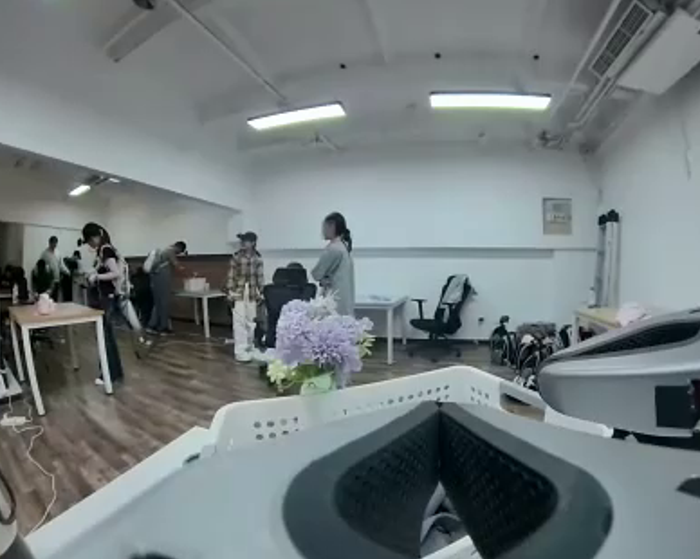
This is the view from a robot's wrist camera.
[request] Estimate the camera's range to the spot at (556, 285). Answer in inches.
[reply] 126.7 in
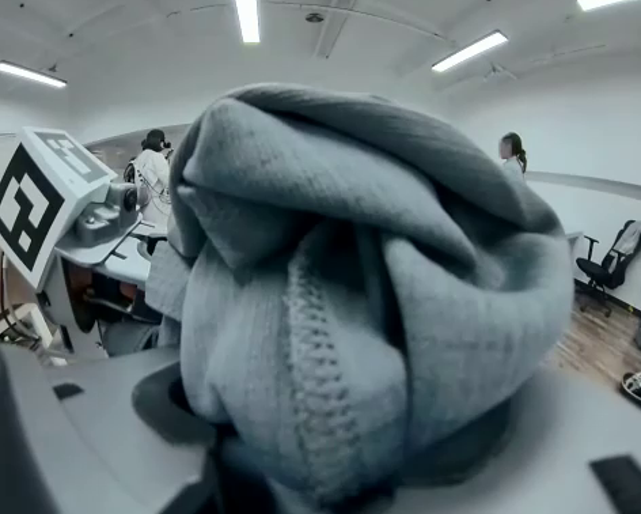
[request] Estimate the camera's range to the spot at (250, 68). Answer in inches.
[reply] 100.1 in
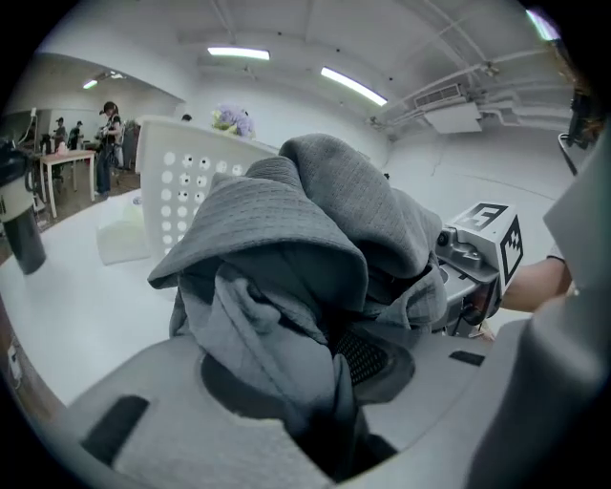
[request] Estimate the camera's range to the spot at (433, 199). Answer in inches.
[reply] 79.6 in
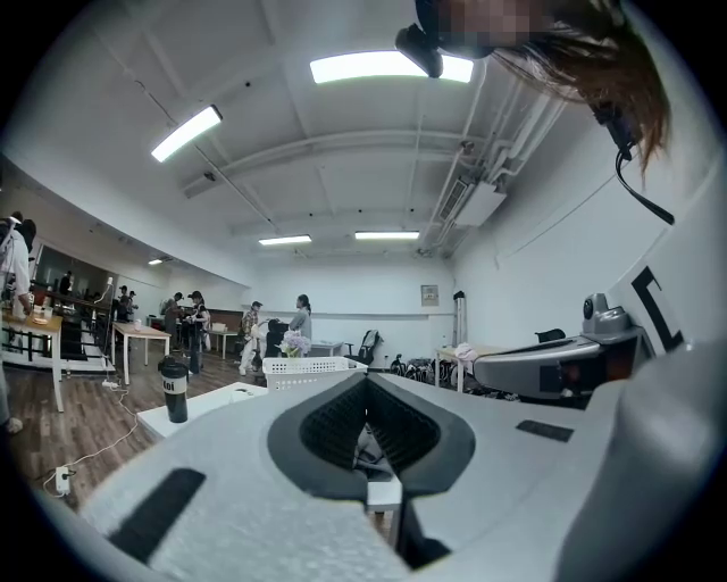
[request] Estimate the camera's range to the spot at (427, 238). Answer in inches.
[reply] 159.3 in
